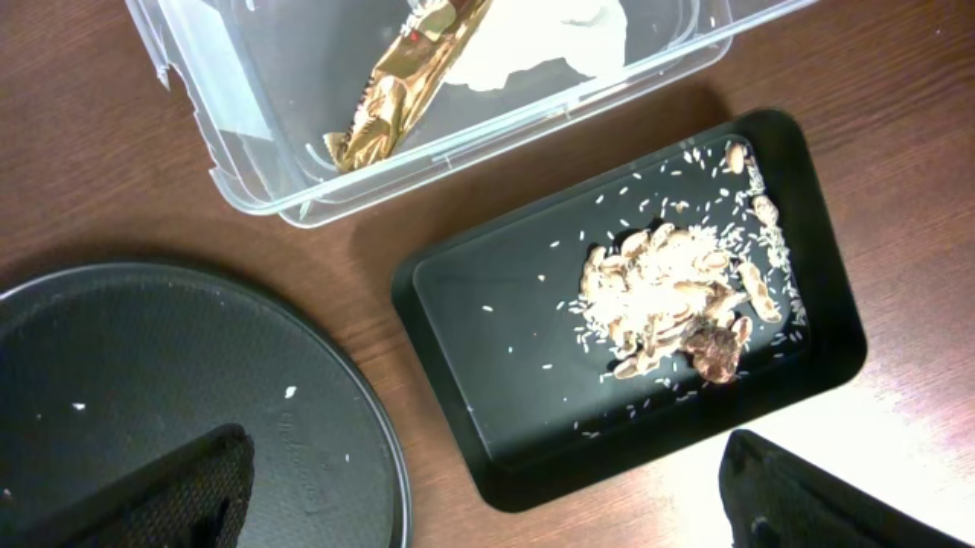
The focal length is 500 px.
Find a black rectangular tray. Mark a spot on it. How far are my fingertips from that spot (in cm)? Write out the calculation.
Where the fingertips would meet: at (482, 453), depth ~ 9.5 cm
Black rectangular tray: at (526, 410), depth ~ 35.6 cm
Ahead = object depth - fingertip depth = 35.6 - 9.5 = 26.1 cm
Right of the fingertips ~ 3.1 cm
Down from the fingertips ~ 6.4 cm
Straight-line distance = sqrt(ahead**2 + right**2 + down**2) = sqrt(26.1**2 + 3.1**2 + 6.4**2) = 27.1 cm
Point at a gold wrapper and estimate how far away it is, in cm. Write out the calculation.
Location: (412, 69)
Opposite edges: (379, 60), (431, 97)
Size in pixels = sqrt((431 - 379)**2 + (97 - 60)**2) = 64 px
True size ~ 3.7 cm
Depth = focal length * true size / size in pixels = 500 * 3.7 / 64 = 28.9 cm
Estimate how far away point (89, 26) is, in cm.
32.2
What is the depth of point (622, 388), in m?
0.354
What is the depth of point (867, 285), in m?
0.347
